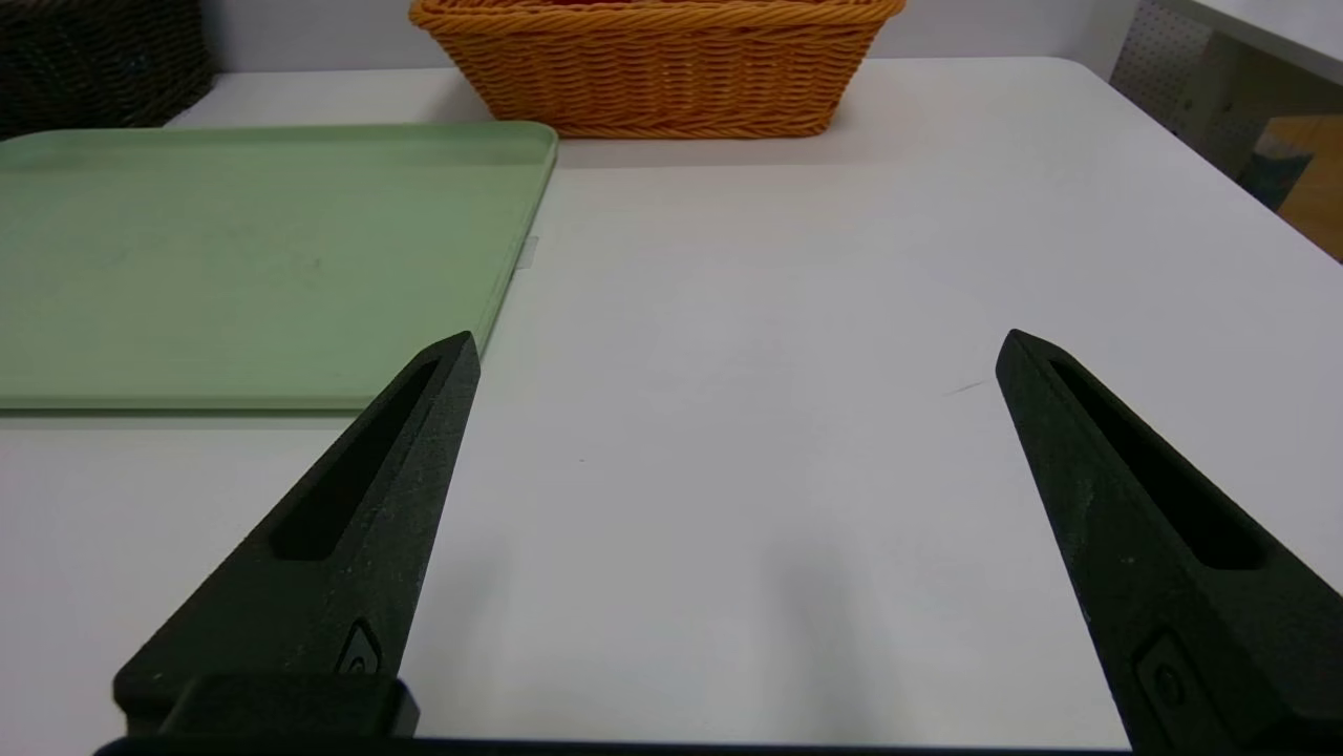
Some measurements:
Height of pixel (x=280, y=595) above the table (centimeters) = 13
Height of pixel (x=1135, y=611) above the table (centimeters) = 11
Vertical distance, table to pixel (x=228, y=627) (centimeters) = 13
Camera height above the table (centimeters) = 19
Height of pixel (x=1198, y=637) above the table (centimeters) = 12
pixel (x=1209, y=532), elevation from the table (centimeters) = 12
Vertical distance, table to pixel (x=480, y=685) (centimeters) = 0
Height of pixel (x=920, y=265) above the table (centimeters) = 0
